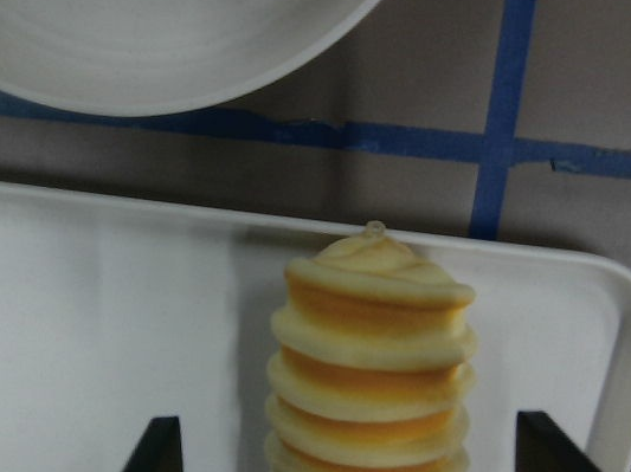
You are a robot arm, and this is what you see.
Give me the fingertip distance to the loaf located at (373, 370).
Around 2.1 cm to the loaf located at (373, 370).
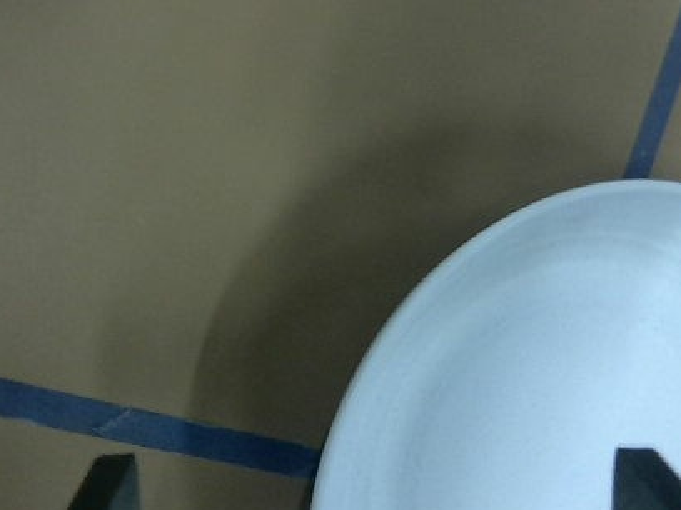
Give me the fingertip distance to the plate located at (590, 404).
Around 14.9 cm to the plate located at (590, 404).
